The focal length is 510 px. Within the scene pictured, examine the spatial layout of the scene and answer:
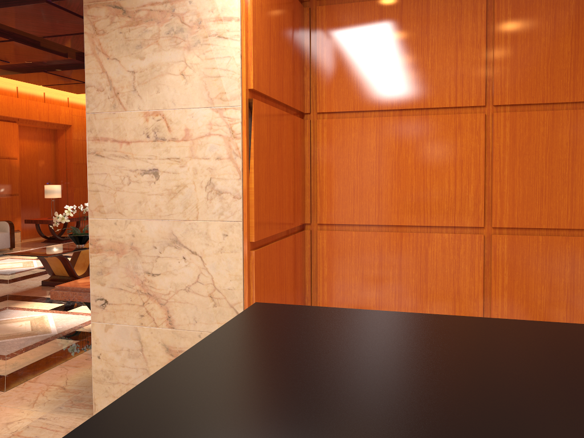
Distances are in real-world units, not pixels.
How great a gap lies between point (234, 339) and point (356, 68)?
294cm

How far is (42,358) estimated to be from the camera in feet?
13.2

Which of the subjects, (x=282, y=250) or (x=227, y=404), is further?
(x=282, y=250)

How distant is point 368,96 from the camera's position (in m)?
3.52

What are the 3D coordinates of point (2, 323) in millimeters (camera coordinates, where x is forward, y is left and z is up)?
(5003, 2865, -1230)

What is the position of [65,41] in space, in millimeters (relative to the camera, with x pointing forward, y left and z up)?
(6878, 3078, 2135)

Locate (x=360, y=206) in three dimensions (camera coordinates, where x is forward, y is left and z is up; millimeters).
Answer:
(3572, -486, -56)

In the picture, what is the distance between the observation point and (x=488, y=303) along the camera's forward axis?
338cm

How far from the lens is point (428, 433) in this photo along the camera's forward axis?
22.0 inches

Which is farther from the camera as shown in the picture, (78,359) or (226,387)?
(78,359)

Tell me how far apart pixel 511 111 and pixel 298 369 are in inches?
119

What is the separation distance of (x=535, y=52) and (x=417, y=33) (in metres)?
0.76

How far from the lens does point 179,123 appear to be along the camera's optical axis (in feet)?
8.85

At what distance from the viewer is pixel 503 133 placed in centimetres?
329

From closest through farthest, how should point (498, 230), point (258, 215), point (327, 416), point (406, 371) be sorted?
point (327, 416) → point (406, 371) → point (258, 215) → point (498, 230)

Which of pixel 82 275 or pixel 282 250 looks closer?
pixel 282 250

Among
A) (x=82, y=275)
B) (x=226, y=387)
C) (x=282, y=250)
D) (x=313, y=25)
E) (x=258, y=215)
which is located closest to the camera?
(x=226, y=387)

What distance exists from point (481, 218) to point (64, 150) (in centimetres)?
1167

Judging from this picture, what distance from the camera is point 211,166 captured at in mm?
2658

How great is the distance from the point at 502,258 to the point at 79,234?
18.4 ft

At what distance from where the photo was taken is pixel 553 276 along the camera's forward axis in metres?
3.25

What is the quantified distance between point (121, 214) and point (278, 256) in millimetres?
945

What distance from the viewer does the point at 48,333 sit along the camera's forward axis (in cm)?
465
